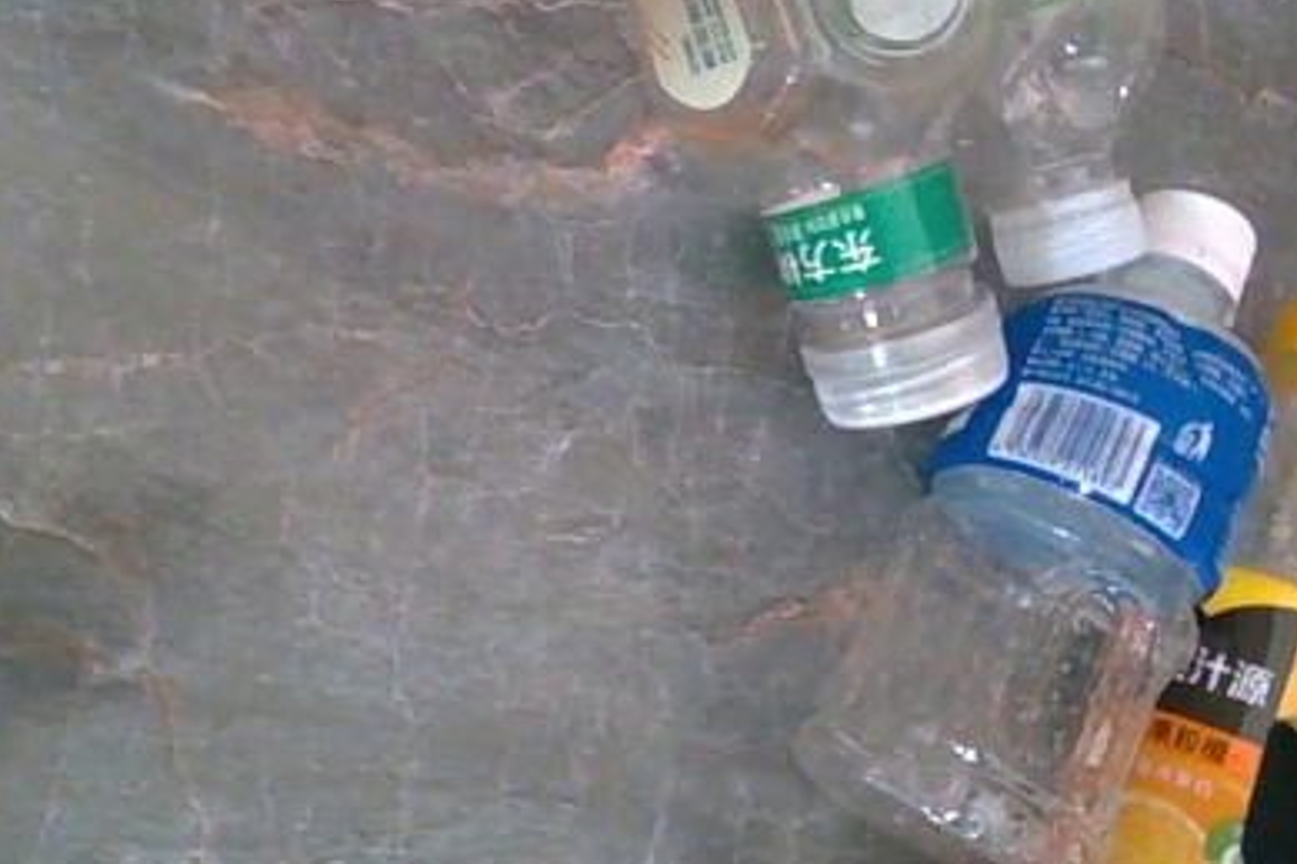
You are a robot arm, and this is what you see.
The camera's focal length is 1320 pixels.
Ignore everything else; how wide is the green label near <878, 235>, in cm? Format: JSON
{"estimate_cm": 1.9}

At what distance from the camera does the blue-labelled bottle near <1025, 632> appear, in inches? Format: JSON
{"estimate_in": 10.0}

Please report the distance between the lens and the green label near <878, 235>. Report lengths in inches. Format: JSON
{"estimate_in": 10.0}

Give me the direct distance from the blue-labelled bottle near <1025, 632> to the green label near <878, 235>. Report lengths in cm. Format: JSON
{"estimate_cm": 8.2}

